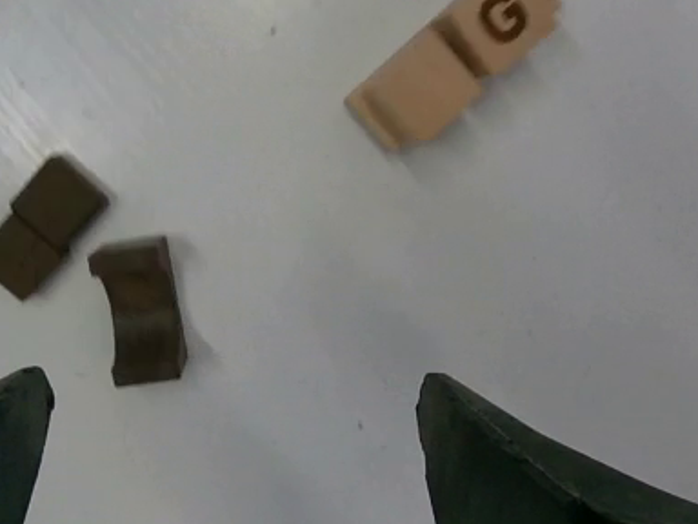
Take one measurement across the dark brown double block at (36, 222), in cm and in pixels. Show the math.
Real span: about 3.0 cm
Opposite edges: (12, 203), (68, 248)
Span in pixels = sqrt((68 - 12)^2 + (248 - 203)^2) = 72 px
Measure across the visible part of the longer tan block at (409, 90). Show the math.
Real span: about 3.3 cm
Opposite edges: (386, 63), (443, 129)
Span in pixels = sqrt((443 - 386)^2 + (129 - 63)^2) = 87 px
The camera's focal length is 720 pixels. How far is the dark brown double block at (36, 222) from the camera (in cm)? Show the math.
Distance = focal length * real span / span in pixels = 720 * 3.0 / 72 = 30.0 cm
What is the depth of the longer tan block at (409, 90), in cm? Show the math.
Distance = focal length * real span / span in pixels = 720 * 3.3 / 87 = 27.3 cm
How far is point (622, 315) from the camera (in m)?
0.327
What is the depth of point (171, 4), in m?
0.299
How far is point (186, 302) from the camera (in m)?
0.330
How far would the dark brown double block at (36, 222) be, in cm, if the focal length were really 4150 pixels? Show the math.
Distance = focal length * real span / span in pixels = 4150 * 3.0 / 72 = 172.9 cm
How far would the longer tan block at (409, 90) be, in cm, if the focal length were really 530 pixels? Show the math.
Distance = focal length * real span / span in pixels = 530 * 3.3 / 87 = 20.1 cm
